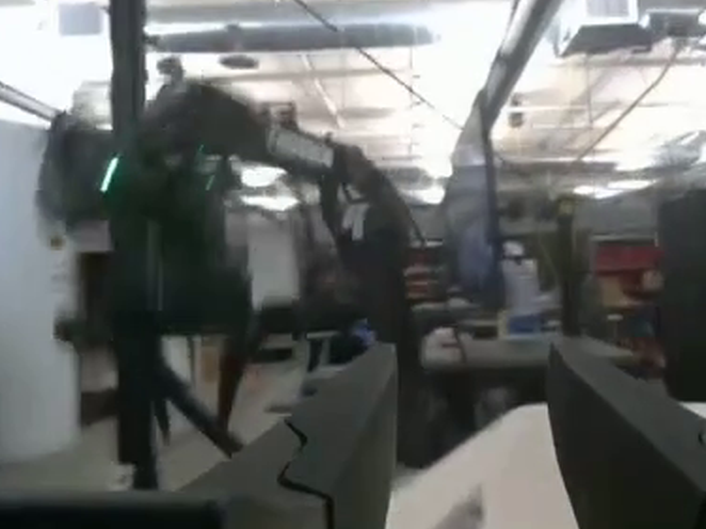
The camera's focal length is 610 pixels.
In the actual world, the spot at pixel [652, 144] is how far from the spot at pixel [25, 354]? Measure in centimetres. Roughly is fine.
Close to 465 centimetres.
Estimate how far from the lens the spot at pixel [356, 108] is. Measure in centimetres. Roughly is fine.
It's about 470 centimetres away.
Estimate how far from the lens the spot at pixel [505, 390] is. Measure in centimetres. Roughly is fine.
Estimated at 144 centimetres.
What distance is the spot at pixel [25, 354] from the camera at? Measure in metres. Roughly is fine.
Its depth is about 4.16 metres.
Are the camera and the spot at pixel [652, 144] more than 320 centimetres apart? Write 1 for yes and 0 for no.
1
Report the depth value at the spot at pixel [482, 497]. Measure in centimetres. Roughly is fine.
Depth: 37 centimetres.
